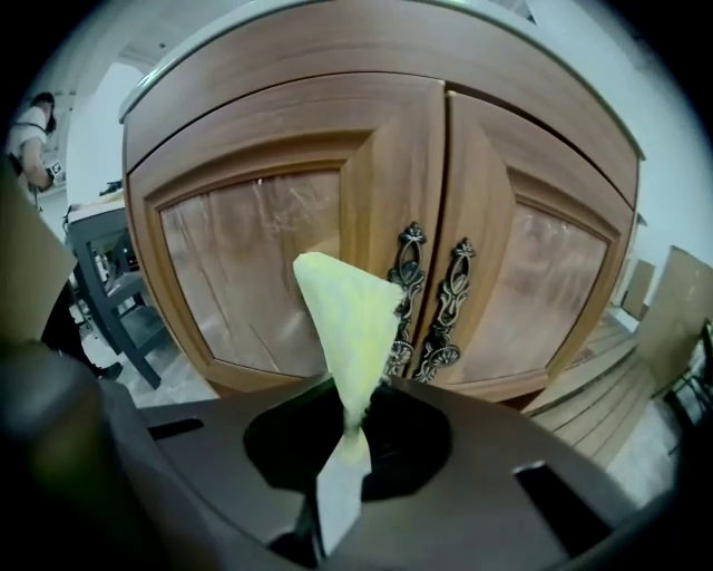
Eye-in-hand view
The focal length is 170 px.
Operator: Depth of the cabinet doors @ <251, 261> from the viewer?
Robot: 0.105 meters
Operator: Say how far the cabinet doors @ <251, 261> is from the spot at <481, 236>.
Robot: 0.146 meters
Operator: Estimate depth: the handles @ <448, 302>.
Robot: 0.096 meters
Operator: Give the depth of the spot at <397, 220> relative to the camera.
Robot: 0.081 meters
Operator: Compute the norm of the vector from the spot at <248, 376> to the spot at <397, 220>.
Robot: 0.223 meters
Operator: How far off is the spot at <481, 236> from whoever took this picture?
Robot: 0.080 meters
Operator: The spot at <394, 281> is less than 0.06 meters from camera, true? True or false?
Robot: false
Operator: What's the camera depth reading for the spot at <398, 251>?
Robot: 0.088 meters
